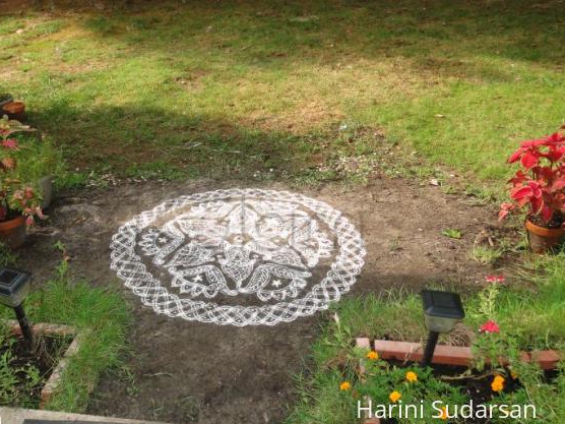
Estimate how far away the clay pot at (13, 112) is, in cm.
525.4
